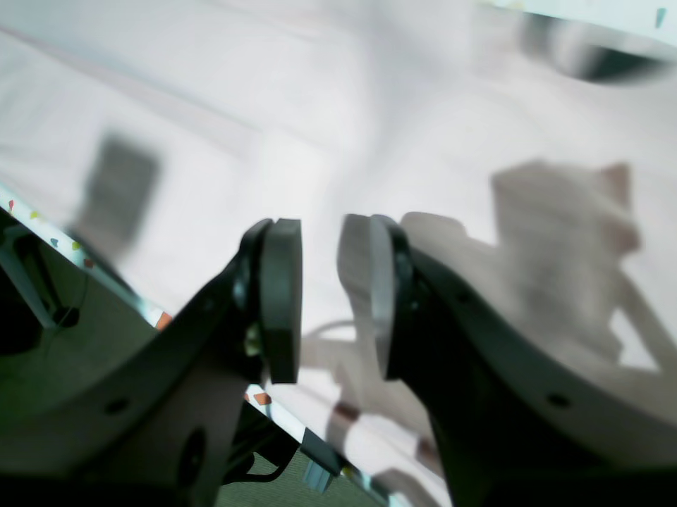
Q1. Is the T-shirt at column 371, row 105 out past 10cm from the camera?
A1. Yes.

